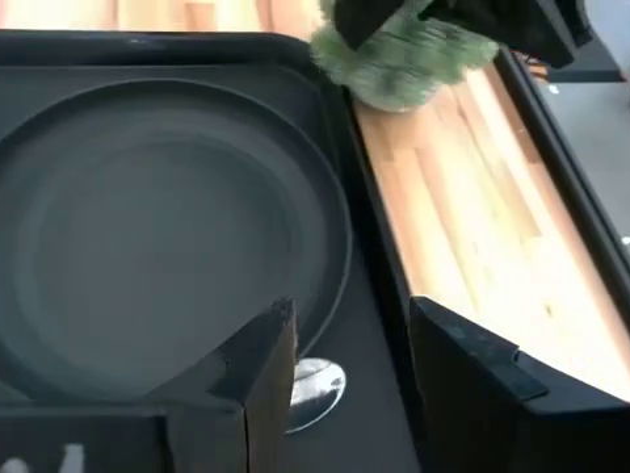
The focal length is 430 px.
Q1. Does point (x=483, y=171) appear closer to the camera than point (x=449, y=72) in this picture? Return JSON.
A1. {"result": false}

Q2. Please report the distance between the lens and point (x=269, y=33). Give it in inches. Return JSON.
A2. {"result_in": 15.7}

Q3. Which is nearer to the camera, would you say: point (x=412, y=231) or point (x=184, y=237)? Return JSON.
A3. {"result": "point (x=184, y=237)"}

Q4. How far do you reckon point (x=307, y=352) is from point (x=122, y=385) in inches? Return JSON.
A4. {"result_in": 4.6}

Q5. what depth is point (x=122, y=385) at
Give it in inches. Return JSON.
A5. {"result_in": 10.1}

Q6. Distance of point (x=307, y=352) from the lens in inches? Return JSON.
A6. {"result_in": 11.4}

